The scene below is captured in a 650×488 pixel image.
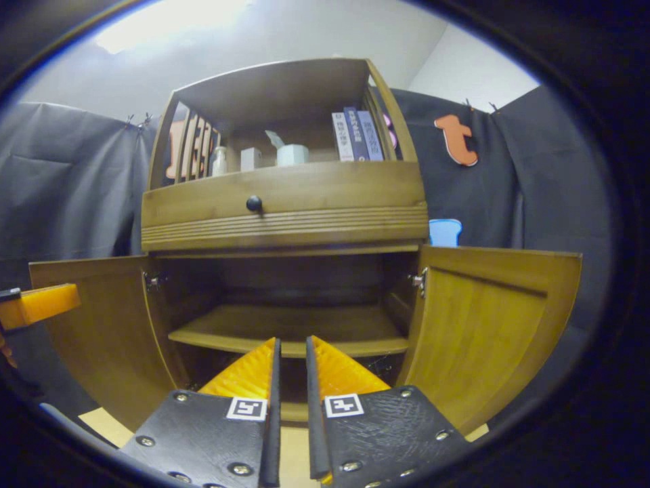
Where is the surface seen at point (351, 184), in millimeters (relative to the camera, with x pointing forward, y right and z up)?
(323, 43, 102)

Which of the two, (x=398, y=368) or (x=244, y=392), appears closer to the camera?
(x=244, y=392)

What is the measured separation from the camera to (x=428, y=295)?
0.311m

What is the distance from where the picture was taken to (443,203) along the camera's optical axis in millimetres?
723

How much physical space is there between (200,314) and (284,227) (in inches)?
17.90

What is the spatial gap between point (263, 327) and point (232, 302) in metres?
0.258

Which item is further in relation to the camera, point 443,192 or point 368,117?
point 443,192

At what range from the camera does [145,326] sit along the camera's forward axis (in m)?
0.298

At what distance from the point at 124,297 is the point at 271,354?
36.0 cm

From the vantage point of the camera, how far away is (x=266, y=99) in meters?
0.545

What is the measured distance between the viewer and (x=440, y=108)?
0.740 m

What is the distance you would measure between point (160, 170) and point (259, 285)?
1.705ft

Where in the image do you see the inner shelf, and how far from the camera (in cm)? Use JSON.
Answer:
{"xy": [288, 329], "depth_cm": 49.1}

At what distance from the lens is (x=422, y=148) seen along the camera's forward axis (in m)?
0.744

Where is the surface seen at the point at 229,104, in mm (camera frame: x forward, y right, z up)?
(525, -285, 526)

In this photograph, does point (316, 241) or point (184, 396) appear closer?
point (184, 396)

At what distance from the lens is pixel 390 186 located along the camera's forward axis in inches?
12.79

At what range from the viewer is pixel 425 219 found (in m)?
0.324
